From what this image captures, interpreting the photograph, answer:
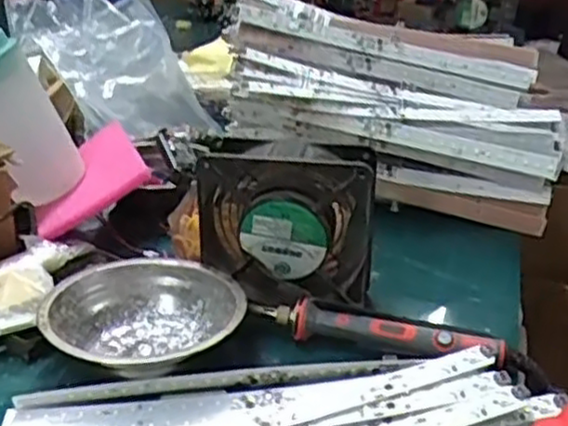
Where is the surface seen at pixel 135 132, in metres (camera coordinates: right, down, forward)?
(-0.166, -0.090, 0.820)

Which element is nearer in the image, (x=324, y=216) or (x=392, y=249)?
(x=324, y=216)

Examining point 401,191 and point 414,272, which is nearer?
point 414,272

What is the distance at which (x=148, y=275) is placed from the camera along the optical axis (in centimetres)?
53.2

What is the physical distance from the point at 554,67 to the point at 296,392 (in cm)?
107.3

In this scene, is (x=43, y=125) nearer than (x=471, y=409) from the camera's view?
No

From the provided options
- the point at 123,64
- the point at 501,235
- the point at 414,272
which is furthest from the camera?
the point at 123,64

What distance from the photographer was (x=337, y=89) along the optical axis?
2.232 feet

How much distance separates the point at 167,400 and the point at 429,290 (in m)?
0.259

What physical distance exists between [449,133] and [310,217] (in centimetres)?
20.8

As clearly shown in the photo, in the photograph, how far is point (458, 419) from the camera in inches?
16.27

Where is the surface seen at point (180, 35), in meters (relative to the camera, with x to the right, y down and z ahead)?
(-0.228, -0.392, 1.627)

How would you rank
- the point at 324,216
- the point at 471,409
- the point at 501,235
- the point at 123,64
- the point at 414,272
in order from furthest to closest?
the point at 123,64 → the point at 501,235 → the point at 414,272 → the point at 324,216 → the point at 471,409

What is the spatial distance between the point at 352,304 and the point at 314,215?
7.1cm

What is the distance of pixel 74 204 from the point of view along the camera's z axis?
61.4 centimetres

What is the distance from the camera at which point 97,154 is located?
2.181 feet

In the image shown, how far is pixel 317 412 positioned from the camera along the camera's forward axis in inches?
16.80

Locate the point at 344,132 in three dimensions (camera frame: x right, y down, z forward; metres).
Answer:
(0.054, -0.073, 0.670)

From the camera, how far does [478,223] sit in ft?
2.276

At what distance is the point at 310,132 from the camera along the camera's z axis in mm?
680

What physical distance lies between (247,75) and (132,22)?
281 millimetres

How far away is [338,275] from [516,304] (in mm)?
150

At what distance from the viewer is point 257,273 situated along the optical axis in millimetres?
533
